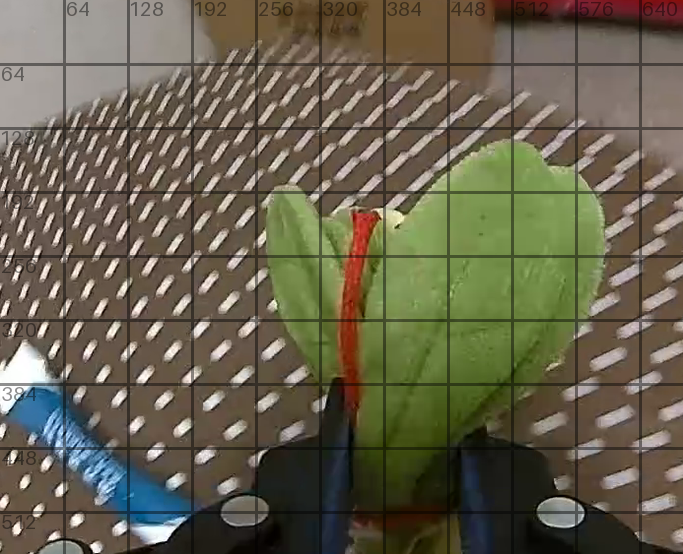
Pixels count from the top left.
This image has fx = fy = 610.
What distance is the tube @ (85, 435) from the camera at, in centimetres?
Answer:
15.6
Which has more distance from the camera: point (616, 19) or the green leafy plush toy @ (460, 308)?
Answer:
point (616, 19)
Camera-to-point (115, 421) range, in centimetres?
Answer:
17.5
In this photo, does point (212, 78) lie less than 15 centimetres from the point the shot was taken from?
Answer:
No
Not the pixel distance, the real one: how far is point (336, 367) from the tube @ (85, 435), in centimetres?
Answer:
9.1
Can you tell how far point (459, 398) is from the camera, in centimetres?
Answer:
9.5
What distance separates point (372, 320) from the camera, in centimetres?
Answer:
9.9
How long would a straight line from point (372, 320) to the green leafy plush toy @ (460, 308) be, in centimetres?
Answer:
1.5
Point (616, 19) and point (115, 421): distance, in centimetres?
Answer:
135.9
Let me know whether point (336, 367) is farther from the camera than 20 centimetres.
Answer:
No
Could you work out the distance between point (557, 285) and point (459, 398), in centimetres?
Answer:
2.4
